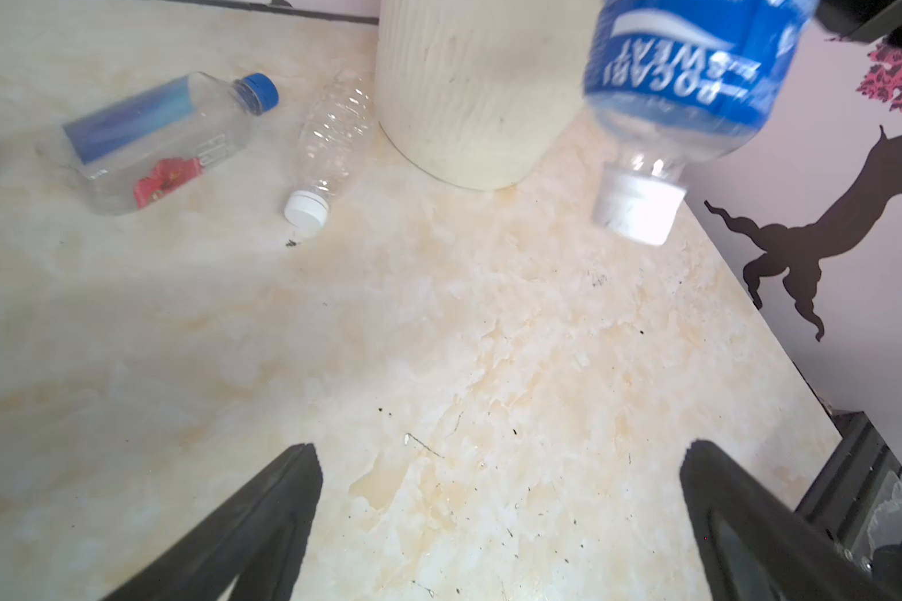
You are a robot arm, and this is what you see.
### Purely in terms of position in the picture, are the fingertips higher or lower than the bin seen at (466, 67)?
The fingertips are lower in the picture.

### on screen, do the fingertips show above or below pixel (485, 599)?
The fingertips appear above pixel (485, 599) in the 2D image.

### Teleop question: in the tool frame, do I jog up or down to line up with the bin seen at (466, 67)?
Move the gripper up.

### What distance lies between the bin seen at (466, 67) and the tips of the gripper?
Around 29.9 centimetres to the bin seen at (466, 67).

